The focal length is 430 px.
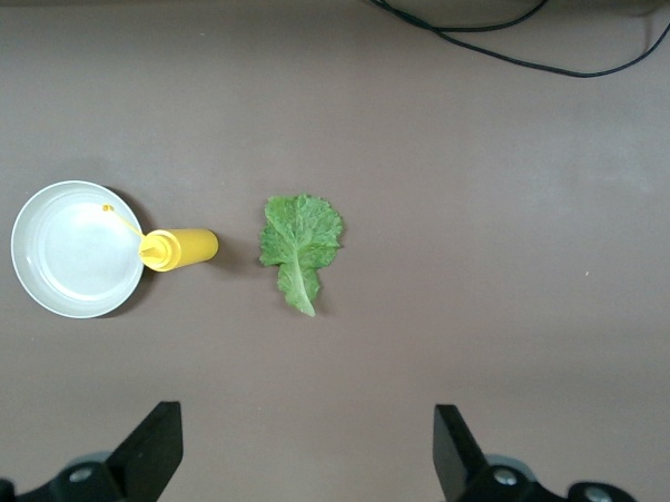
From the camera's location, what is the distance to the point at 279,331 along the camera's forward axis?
630 mm

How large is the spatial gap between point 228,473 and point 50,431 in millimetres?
286

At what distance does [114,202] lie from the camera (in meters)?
0.62

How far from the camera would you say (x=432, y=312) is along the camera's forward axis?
613mm

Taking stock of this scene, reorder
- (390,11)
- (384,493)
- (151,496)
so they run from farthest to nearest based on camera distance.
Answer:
(384,493) → (390,11) → (151,496)

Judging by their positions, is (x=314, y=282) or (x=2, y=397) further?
(x=2, y=397)

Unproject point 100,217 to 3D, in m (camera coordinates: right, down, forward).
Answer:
(-0.342, -0.048, 0.629)

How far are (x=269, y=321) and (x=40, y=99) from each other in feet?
1.53

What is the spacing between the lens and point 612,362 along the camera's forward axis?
600 mm

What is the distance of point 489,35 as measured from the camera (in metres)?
0.59

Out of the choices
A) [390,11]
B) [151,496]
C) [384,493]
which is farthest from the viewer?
[384,493]

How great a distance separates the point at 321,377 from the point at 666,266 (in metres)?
0.51

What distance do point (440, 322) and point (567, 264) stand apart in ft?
0.64

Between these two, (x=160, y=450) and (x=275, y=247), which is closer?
(x=160, y=450)

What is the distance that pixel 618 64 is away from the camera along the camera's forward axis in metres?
0.58

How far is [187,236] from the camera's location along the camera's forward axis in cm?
53.2

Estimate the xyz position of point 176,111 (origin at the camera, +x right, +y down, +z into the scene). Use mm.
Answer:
(-227, -199, 621)

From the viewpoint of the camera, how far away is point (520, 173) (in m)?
0.59

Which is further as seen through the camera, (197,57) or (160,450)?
(197,57)

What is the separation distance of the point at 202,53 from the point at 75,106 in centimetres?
20.3

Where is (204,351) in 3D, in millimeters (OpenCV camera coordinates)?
(-194, 149, 639)

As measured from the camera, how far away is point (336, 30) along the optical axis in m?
0.60

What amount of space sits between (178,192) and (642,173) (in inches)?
25.64
